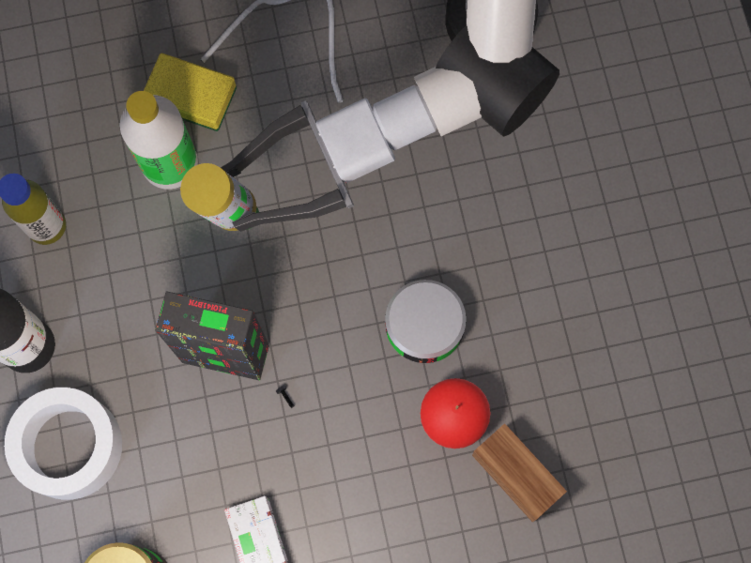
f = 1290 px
### Camera-to-bottle at pixel (x=216, y=195) range (feet)? Round it.
4 feet from the camera.

### What distance separates the sponge at pixel (x=192, y=90) from the camera (feet)? Round it.
I'd estimate 5 feet.

### Distance of the bottle at pixel (x=216, y=195) relative to the sponge at pixel (x=192, y=90) (feet)? Round it.
roughly 1 foot

### Estimate the camera's range to pixel (x=536, y=23). Report lengths in feet. Round it.
Estimated at 5 feet.

